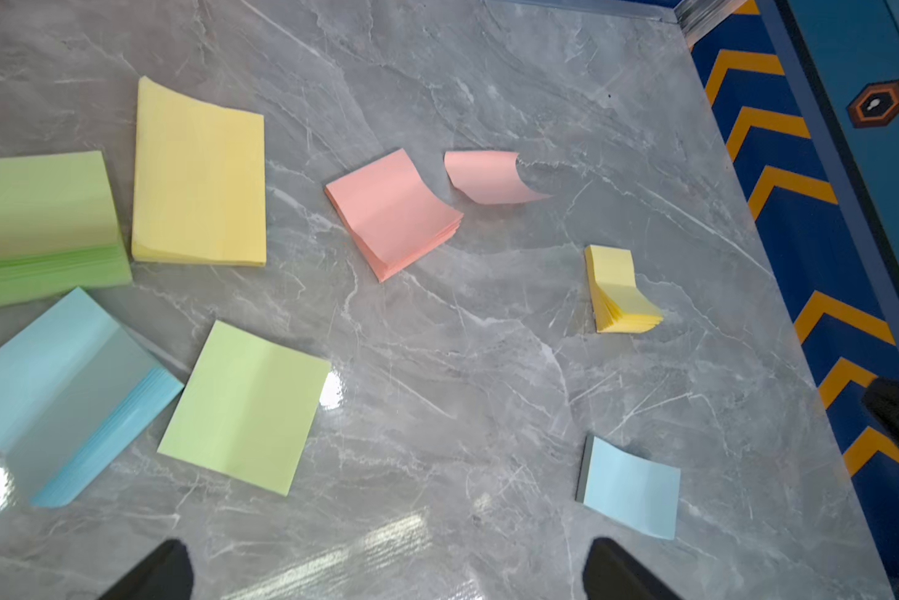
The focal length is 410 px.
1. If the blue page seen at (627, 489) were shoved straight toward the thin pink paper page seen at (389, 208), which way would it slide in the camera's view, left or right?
left
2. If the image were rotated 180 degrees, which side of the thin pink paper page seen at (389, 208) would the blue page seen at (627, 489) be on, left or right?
left
